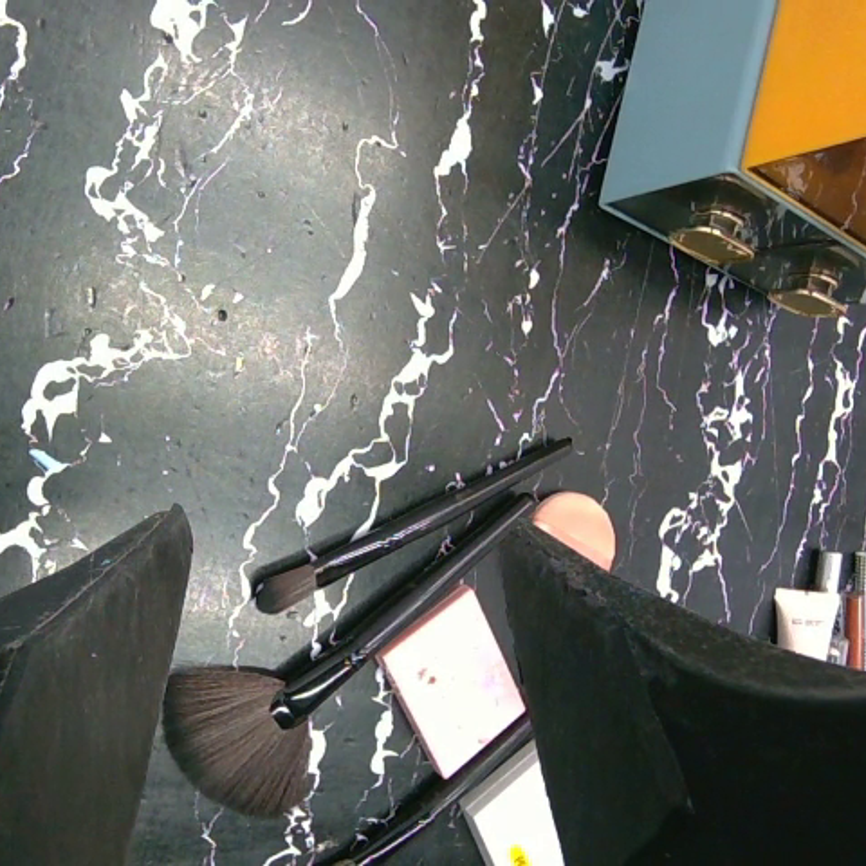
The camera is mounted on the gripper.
Which side of the gold knob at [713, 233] are the gripper jaws on in the image, right or left?
1. right
2. left
2. left
Would the pink palette need to move right or left in this photo to end up aligned with the gripper?
1. left
2. right
1. left
Which direction on screen, down or up, brings the gold knob to the pink palette?
1. down
2. up
1. down
moving the gripper 2.1 centimeters forward: do the fingertips end up short of the pink palette?
1. Yes
2. No
1. Yes
